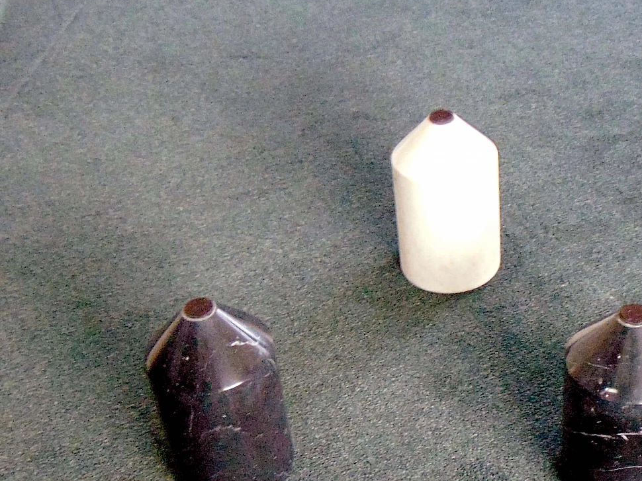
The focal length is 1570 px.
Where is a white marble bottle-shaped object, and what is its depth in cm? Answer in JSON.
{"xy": [447, 205], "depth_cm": 156.0}
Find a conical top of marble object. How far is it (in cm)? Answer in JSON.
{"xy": [633, 357], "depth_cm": 131.3}
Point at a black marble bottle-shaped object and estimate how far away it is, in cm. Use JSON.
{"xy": [626, 411], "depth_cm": 132.2}
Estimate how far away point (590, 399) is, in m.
1.33
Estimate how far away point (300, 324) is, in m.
1.64
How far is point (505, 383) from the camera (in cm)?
154.9
